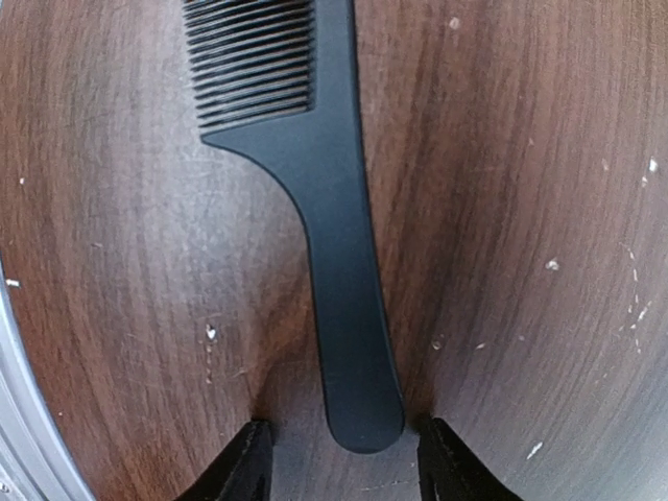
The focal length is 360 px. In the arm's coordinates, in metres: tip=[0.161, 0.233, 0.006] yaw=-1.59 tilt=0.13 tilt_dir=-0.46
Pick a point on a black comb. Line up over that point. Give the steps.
Black comb: at (275, 62)
Going straight down, the gripper lands at: (344, 435)
Gap right in the image: about -0.012 m
Gap up in the image: about 0.097 m
Image right, in the arm's axes = (cos(yaw), sin(yaw)) = (cos(-1.59), sin(-1.59)) = (-0.019, -1.000)
Image up, in the arm's axes = (-sin(yaw), cos(yaw)) = (1.000, -0.019)
Move = gap right * image right + gap up * image up = -0.012 * (-0.019, -1.000) + 0.097 * (1.000, -0.019) = (0.097, 0.010) m
Target = tip + move = (0.161, 0.233) + (0.097, 0.010) = (0.258, 0.243) m
Length of the move = sqrt(0.097^2 + 0.010^2) = 0.098 m
Lined up already (within 0.02 m)? 0.098 >= 0.02, so no
